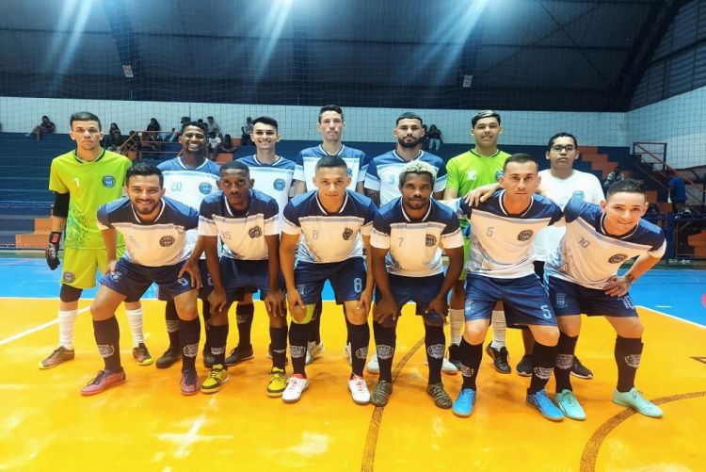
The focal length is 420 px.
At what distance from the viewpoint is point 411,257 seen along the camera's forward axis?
3.04m

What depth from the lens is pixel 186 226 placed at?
10.5 feet

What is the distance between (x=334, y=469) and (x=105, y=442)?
54.0 inches

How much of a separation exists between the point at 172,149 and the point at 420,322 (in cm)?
1286

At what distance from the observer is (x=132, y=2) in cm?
1409

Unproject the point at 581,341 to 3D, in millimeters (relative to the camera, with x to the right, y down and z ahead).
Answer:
(2398, 1108, 4367)

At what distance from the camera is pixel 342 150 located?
155 inches

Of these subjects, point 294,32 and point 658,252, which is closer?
point 658,252

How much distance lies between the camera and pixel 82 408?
2844 mm

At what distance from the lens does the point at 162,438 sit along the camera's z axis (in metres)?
2.49

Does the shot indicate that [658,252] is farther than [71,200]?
No

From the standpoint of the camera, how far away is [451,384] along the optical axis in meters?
3.32

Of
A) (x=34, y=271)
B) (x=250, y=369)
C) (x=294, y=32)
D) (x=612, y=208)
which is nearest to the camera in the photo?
(x=612, y=208)

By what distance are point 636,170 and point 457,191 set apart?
47.4ft

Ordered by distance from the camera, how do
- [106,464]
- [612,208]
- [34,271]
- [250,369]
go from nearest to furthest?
[106,464] < [612,208] < [250,369] < [34,271]

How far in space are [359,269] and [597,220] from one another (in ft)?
5.76

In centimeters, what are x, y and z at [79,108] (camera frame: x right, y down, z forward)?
(-1016, -472, 1544)

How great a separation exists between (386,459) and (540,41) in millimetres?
16849

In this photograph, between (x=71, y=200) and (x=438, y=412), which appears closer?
(x=438, y=412)

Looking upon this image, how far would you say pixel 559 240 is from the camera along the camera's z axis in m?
3.51

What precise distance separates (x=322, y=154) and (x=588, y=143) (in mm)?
15760

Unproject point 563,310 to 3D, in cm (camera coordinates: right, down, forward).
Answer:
(152, 54, 301)

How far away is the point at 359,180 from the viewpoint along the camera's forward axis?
389 cm
